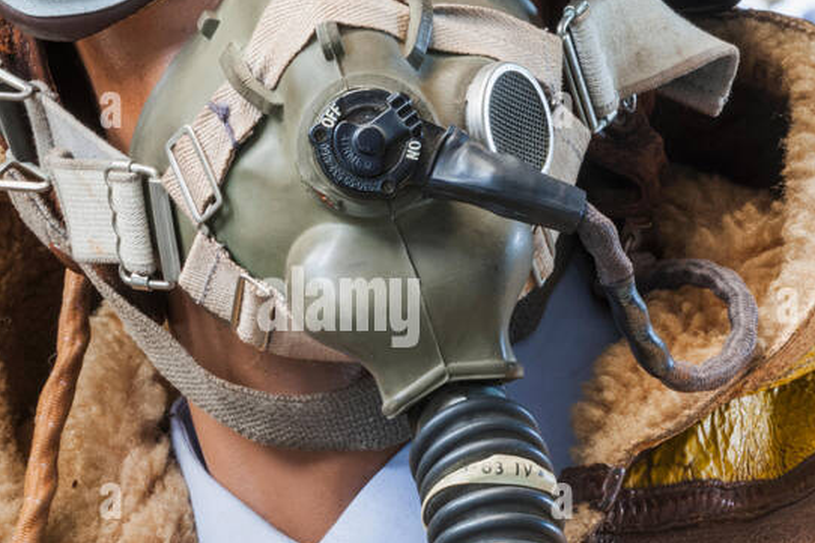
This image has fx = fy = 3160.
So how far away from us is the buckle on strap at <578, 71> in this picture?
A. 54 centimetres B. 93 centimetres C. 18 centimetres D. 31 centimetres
B.

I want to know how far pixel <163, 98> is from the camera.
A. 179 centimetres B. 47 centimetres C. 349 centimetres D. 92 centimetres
D.

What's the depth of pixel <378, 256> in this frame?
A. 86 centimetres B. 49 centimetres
A.

